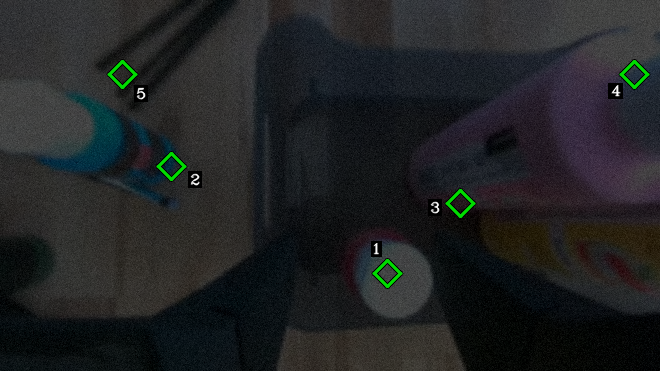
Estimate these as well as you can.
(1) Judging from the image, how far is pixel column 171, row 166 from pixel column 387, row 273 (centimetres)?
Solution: 16.3
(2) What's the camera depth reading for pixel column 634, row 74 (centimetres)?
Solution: 8.4
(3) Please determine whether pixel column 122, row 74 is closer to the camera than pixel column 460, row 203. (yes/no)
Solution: No.
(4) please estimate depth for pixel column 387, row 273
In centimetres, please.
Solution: 11.8
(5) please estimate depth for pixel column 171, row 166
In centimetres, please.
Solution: 21.4
